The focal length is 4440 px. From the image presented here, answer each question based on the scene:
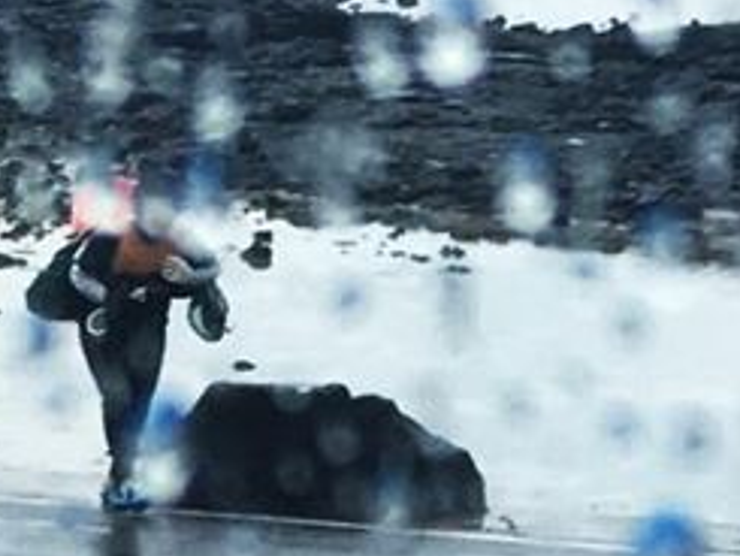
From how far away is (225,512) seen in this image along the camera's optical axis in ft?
64.8

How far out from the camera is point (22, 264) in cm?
2801

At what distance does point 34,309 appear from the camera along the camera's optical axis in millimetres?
19170

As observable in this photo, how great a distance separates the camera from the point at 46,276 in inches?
758

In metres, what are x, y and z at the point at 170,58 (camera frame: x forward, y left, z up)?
(34.25, 1.54, 1.69)

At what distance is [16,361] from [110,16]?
11392 millimetres

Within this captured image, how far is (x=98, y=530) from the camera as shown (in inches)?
757

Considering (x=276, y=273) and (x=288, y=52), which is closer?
(x=276, y=273)

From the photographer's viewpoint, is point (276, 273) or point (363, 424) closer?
point (363, 424)

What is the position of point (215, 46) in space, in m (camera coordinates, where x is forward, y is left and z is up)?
(34.79, 1.21, 1.81)

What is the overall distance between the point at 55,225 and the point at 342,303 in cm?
280

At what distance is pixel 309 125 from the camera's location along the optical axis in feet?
105

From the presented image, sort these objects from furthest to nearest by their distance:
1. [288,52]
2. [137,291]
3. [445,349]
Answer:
[288,52]
[445,349]
[137,291]

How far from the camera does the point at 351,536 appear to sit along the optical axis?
19.5m

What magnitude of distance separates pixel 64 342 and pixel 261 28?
999cm

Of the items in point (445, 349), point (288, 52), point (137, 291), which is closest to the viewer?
point (137, 291)

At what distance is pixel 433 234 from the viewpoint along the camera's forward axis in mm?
29364

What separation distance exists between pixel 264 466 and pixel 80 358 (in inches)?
220

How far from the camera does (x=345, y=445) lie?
2001 cm

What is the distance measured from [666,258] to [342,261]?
2170 millimetres

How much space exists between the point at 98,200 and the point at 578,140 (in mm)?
12625

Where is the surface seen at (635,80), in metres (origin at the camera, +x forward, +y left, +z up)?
(33.53, -2.01, 1.49)
